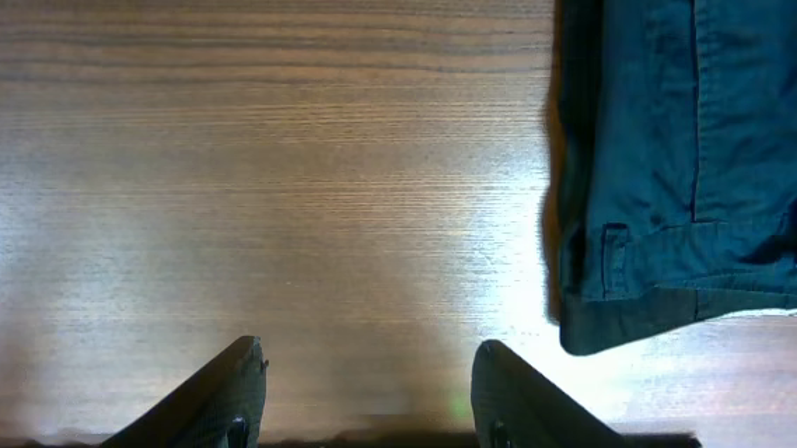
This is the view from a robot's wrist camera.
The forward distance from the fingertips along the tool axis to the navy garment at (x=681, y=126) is 7 in.
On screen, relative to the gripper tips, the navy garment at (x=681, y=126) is higher.
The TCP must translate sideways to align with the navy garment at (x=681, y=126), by 7 in right.
